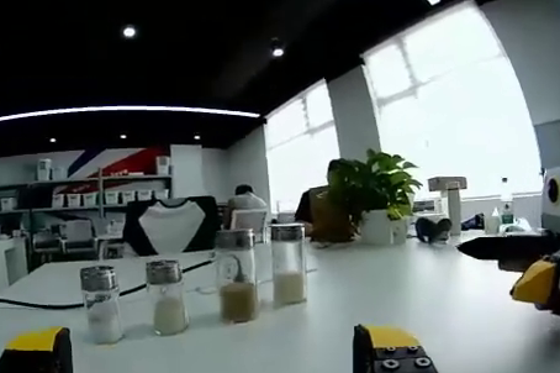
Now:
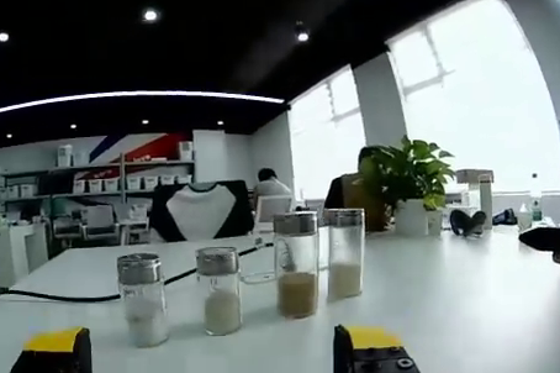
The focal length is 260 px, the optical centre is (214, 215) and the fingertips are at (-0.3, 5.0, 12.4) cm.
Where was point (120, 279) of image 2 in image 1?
[82, 287]
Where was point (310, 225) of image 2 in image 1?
[245, 240]
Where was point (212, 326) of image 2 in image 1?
[160, 327]
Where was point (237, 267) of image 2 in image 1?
[180, 277]
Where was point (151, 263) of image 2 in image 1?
[107, 273]
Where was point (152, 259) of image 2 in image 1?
[107, 270]
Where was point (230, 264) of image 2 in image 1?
[173, 275]
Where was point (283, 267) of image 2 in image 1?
[227, 278]
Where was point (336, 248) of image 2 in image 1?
[279, 260]
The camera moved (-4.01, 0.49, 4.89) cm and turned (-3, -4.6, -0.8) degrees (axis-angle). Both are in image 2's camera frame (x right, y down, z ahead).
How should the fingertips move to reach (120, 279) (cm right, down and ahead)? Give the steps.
Same point in image 1: (82, 287)
Lens distortion: too large to triangulate
Depth: about 23.0 cm
Right of the camera: about -9.0 cm
Down from the camera: about 6.1 cm
From the fingertips = (right, down, depth) - fingertips = (-9.0, 6.1, 23.0) - (-0.3, 5.0, 12.4) = (-8.7, 1.1, 10.6) cm
Would closing now pinch that exact spot? no
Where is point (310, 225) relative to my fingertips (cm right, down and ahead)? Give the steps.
Same point in image 1: (245, 240)
Lens distortion: too large to triangulate
Depth: about 27.9 cm
Right of the camera: about 10.8 cm
Down from the camera: about 1.1 cm
From the fingertips = (right, down, depth) - fingertips = (10.8, 1.1, 27.9) - (-0.3, 5.0, 12.4) = (11.1, -3.9, 15.5) cm
Would closing now pinch that exact spot? no
